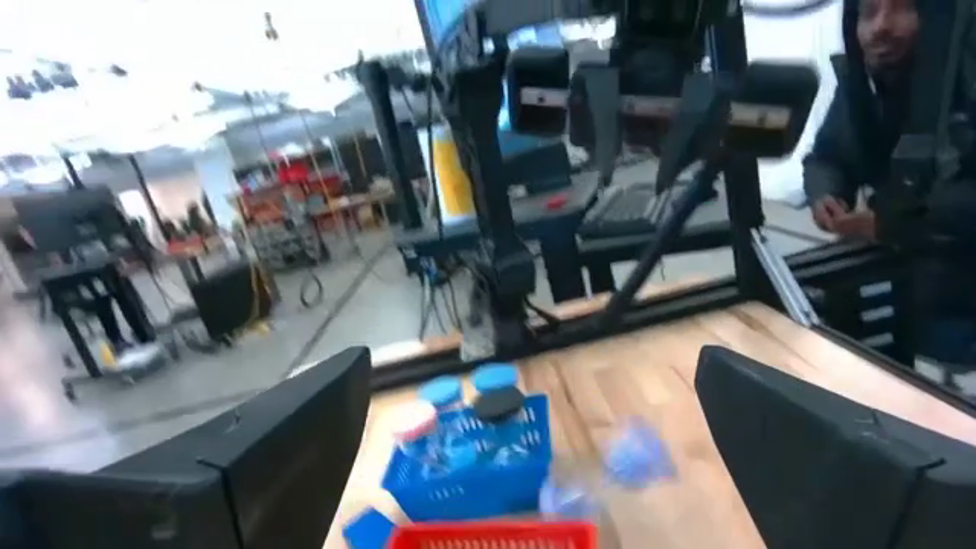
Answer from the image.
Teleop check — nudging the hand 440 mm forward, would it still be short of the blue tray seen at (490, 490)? no
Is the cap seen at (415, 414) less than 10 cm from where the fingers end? no
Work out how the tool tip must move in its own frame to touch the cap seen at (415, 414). 80 mm left; 210 mm down; 278 mm forward
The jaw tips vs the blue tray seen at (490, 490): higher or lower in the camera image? higher
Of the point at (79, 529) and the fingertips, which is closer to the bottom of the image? the point at (79, 529)
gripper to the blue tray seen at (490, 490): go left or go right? left
